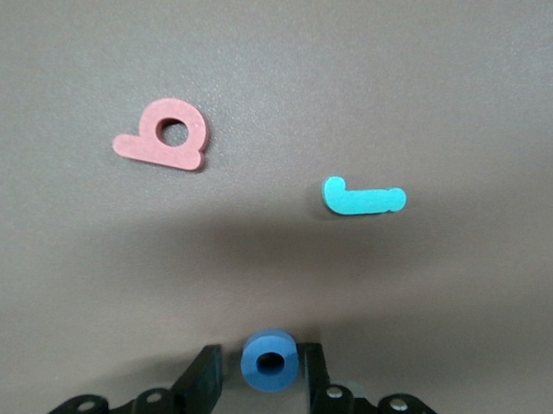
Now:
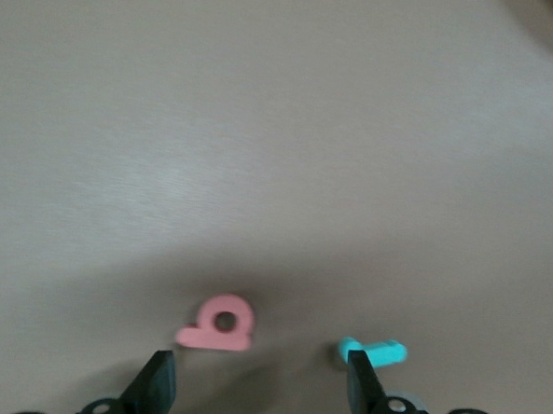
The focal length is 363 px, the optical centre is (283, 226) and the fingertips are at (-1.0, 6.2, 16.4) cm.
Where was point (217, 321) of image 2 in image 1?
[164, 130]
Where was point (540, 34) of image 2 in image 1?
out of view
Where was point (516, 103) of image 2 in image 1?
out of view
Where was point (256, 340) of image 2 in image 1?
[213, 160]
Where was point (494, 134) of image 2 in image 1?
out of view
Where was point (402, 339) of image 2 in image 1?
[406, 190]
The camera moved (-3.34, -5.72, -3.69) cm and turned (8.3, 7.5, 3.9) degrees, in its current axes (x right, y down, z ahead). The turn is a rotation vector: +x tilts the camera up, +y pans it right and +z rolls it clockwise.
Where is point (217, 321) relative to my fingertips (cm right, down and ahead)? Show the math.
Same point in image 1: (164, 130)
Lens distortion: small
With the camera's turn undone = (164, 130) rotated by (-8.3, -7.5, -3.9) degrees = (108, 191)
Parallax in y = 191 - 321 = -130 px
Pixels from centre = 191 - 226 = -35 px
Depth = (focal length · move down - pixels from centre · move ahead) / parallax = (363 · (-5.72) - (-35) · (-3.69)) / (-130) = (-2076.36 - 129.15) / (-130) = -2205.51 / (-130) = 17.0 cm
Right of the camera = (x - centre x) · depth / focal length = (217 - 283) · 17.0 / 363 = -3.1 cm
Down from the camera = (y - centre y) · depth / focal length = (321 - 226) · 17.0 / 363 = 4.4 cm
Offset = (right, down, depth) - fingertips = (-3.1, 4.4, 17.0) - (-1.0, 6.2, 16.4) = (-2.1, -1.8, 0.6) cm
Between the fingers? maybe
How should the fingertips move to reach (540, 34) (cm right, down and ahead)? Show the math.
Same point in image 1: out of view, so can't triangulate
Depth ≈ 21.5 cm
Right of the camera ≈ 15.4 cm
Down from the camera ≈ -11.6 cm
Offset = (right, down, depth) - fingertips = (15.4, -11.6, 21.5) - (-1.0, 6.2, 16.4) = (16.4, -17.8, 5.1) cm
Between the fingers? no
